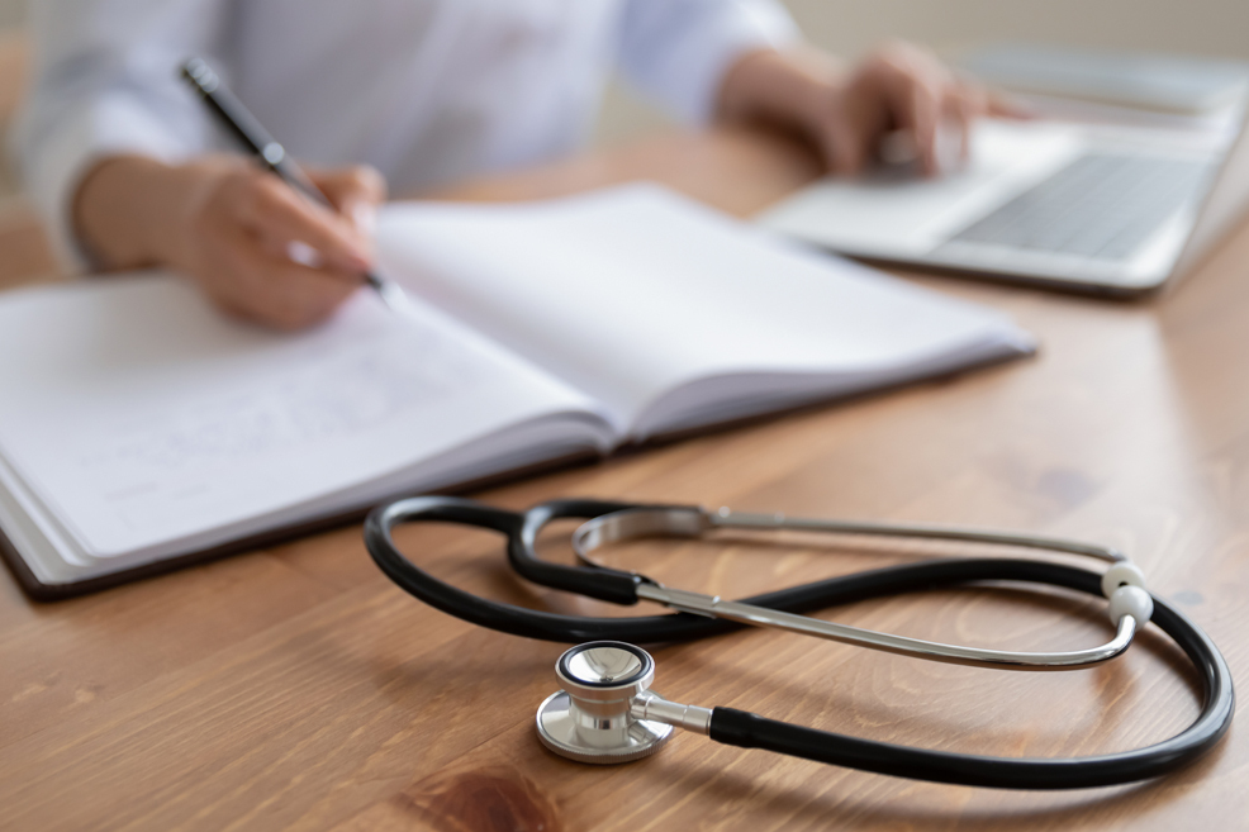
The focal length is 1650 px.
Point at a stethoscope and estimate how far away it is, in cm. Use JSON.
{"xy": [650, 718], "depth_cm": 51.1}
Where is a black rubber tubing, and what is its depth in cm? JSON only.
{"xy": [821, 599], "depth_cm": 57.0}
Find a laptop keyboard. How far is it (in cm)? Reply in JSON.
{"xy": [1092, 207], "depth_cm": 92.4}
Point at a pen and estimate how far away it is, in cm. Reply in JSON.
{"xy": [274, 157], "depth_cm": 76.6}
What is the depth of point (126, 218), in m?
0.825
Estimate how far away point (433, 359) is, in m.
0.702
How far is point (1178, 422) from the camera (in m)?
0.691
